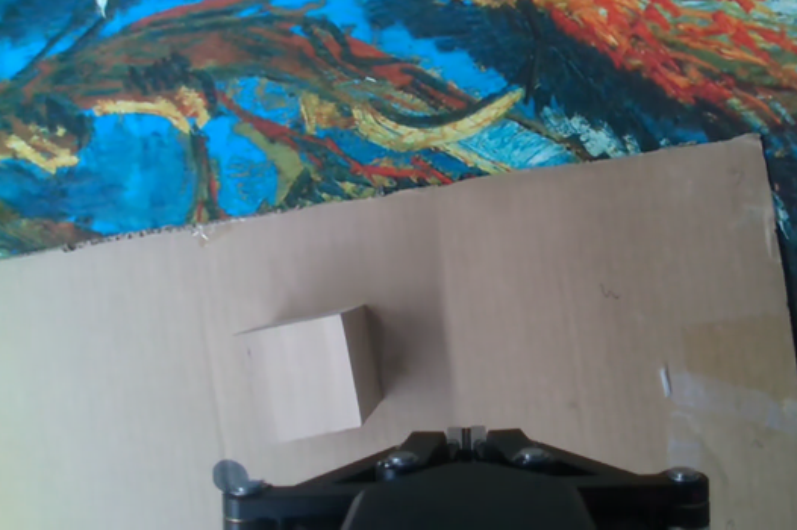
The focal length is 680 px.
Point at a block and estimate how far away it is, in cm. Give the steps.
Position in the image: (312, 374)
Opposite edges: (255, 390), (374, 363)
Span in the image = √((374 - 255)² + (390 - 363)²) = 122 px
True span ≈ 6.7 cm
Distance = focal length · true span / span in the image = 680 · 6.7 / 122 = 37.3 cm
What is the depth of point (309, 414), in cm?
35.8
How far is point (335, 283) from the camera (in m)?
0.42
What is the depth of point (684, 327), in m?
0.41
